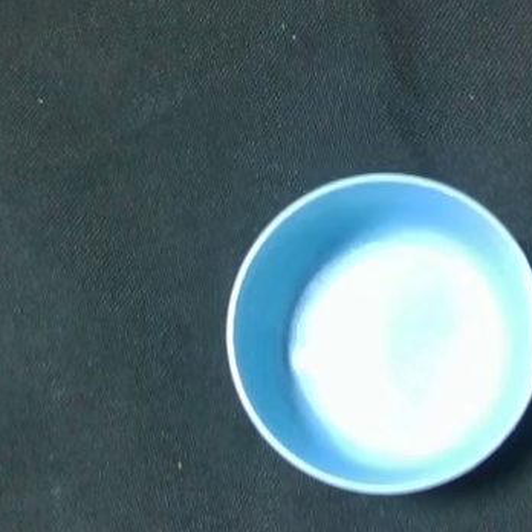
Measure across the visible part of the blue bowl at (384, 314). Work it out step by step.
Actual size ≈ 11.5 cm
Edge pixels: (385, 175), (385, 493)
Apparent size = 493 − 175 = 318 px
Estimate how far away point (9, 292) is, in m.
0.409
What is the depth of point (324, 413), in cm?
38.0
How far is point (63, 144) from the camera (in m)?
0.415
